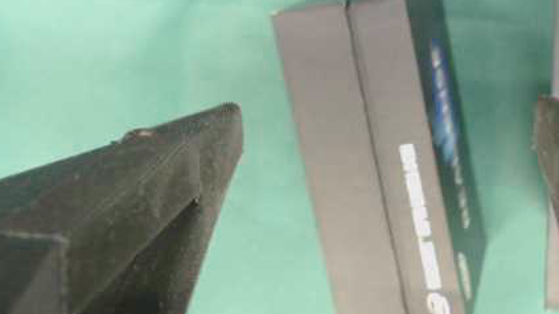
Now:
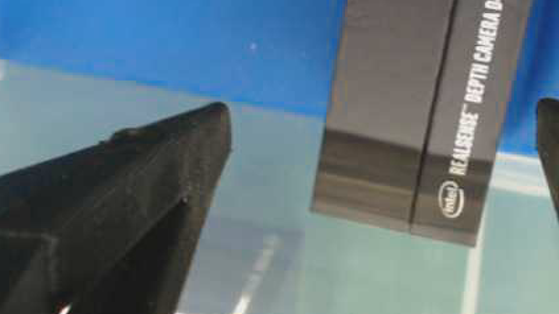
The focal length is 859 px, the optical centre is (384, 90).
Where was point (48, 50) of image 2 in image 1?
out of view
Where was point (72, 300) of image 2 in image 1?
on the gripper
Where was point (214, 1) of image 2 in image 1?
out of view
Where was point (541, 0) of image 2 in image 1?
out of view
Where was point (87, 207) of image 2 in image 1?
on the gripper
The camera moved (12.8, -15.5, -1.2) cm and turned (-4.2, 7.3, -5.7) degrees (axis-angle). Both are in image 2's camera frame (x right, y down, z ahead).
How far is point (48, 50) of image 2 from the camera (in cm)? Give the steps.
Match in image 1: out of view, so can't triangulate
Depth: about 35.8 cm
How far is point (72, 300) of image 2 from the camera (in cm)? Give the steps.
Match in image 1: it moves with the camera, so can't triangulate
Depth: about 10.4 cm
